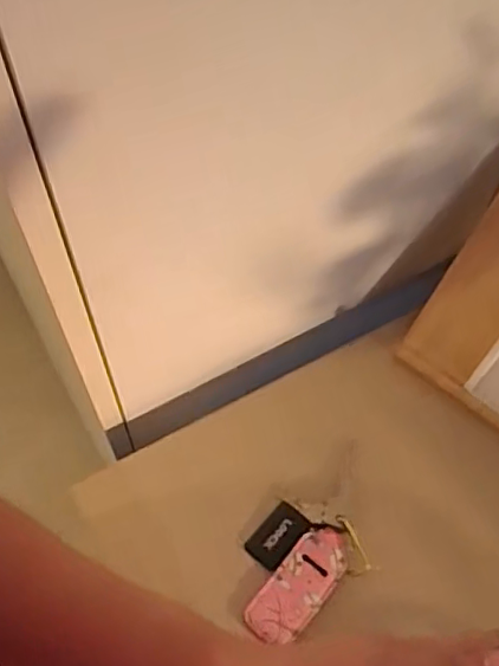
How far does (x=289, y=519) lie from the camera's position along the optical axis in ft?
1.747

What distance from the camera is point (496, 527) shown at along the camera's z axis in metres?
0.546

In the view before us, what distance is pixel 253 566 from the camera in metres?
0.520

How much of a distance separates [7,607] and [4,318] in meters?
0.225

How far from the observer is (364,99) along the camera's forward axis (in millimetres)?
529

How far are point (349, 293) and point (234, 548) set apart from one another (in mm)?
248

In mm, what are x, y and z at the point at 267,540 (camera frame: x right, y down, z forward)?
(14, 159, 526)

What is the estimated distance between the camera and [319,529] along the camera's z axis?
530mm

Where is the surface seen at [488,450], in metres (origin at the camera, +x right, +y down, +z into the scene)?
(0.191, 0.094, 0.556)

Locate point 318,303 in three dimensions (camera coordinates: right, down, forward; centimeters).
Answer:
(6.2, -2.6, 62.8)

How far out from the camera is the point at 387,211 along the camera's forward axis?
1.897ft

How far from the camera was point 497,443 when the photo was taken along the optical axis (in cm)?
55.6

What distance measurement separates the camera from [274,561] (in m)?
0.519

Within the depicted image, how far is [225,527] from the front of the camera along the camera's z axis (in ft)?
1.743
